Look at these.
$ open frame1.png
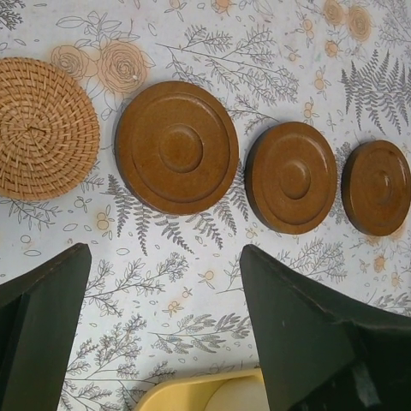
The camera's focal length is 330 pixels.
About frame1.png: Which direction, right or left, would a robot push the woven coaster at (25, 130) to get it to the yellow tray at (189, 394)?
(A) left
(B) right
B
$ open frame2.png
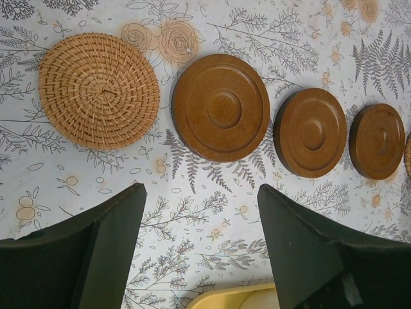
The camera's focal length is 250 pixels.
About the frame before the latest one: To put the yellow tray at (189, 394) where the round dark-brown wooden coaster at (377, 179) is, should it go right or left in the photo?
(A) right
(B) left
A
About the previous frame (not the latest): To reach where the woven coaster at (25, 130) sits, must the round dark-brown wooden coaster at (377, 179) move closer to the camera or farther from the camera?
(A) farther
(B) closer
B
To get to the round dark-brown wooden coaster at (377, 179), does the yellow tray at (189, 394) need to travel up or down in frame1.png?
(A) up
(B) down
A
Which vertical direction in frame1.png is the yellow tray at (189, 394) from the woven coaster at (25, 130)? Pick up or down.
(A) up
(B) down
B
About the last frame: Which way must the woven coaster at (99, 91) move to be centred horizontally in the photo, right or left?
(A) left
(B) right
B
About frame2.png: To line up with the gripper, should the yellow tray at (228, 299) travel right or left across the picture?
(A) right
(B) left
B
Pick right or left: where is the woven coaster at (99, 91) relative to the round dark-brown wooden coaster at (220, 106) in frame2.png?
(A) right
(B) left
B
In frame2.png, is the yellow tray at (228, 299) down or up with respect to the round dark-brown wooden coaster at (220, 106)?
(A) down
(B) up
A
